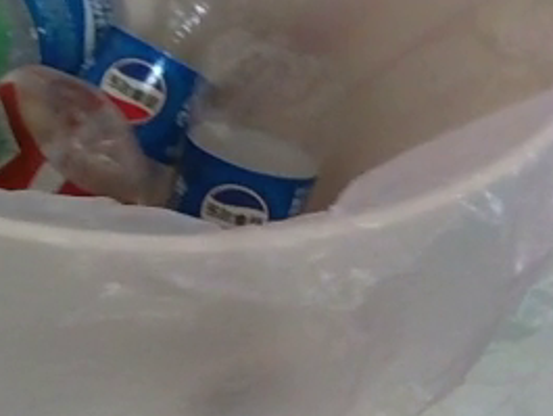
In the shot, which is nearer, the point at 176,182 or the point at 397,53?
the point at 397,53

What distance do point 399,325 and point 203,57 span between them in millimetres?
224

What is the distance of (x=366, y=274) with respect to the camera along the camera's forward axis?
127mm

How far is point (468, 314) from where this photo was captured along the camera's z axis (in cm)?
14.4

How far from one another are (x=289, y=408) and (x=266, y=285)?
0.03m

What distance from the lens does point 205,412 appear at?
5.24 inches

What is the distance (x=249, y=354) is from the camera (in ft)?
0.42

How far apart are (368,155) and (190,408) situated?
0.726 feet

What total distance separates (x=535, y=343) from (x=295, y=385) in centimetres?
37.7

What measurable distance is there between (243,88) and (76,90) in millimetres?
65

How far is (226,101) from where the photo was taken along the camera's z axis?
0.33 metres

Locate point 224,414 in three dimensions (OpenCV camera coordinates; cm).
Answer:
(-0.8, 3.2, 13.4)

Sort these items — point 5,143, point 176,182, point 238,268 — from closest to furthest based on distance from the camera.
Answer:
point 238,268 < point 5,143 < point 176,182

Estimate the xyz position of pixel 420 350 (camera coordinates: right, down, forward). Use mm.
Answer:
(25, 24, 142)

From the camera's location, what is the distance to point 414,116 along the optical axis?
12.16 inches

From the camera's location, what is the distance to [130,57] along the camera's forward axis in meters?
0.34

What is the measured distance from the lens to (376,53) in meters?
0.34

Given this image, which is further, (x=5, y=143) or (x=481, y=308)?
(x=5, y=143)

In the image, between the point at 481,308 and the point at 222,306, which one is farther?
the point at 481,308

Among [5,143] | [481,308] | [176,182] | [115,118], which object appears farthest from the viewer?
[176,182]

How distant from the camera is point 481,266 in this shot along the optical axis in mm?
141

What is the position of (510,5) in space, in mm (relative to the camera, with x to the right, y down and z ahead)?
(75, -64, 253)

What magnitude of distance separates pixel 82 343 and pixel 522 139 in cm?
8.3
